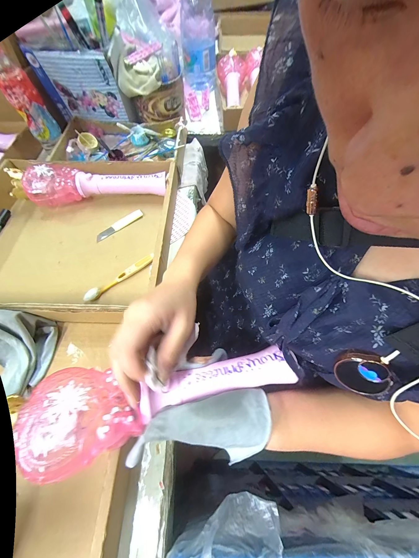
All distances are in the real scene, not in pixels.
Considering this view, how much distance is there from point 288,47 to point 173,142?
457 mm

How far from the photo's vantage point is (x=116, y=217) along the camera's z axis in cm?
44.9

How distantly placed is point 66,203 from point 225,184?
35.8cm

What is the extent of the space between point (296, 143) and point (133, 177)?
369 millimetres

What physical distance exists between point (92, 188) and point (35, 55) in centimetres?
29.3

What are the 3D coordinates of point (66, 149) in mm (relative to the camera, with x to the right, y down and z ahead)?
(-336, -304, 502)

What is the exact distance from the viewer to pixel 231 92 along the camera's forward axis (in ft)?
2.146

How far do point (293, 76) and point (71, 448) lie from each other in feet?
1.167

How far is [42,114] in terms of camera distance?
0.475 meters

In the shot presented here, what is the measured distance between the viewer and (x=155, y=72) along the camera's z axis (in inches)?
19.14

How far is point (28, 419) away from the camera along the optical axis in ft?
0.602

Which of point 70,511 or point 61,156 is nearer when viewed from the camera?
point 70,511

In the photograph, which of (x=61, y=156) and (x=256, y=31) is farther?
(x=256, y=31)

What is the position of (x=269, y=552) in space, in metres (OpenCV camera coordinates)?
(0.061, 0.282, 0.220)

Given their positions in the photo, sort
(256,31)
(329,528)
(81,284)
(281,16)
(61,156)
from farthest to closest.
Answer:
(256,31), (61,156), (81,284), (329,528), (281,16)

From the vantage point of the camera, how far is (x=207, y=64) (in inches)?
26.59

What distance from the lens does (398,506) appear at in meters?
0.360

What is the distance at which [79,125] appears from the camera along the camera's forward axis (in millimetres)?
546

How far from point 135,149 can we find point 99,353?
0.520 m

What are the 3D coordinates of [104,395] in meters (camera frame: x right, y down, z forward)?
(-0.101, 0.113, 0.206)

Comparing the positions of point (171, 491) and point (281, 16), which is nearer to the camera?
point (281, 16)

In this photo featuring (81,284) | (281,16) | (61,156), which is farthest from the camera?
(61,156)

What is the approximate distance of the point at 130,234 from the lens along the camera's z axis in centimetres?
43.4
